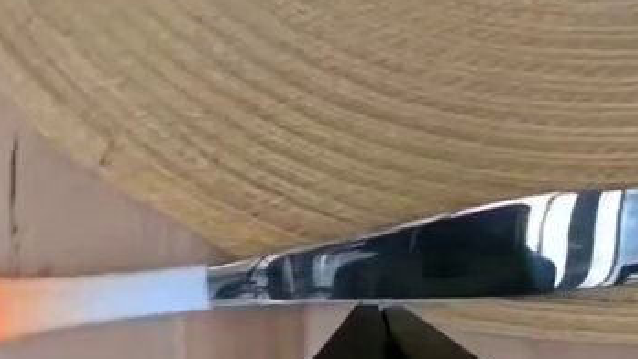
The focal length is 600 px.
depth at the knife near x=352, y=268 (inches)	5
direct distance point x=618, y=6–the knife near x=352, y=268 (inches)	3
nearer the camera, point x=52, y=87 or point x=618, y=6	point x=618, y=6
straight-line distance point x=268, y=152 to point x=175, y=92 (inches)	1
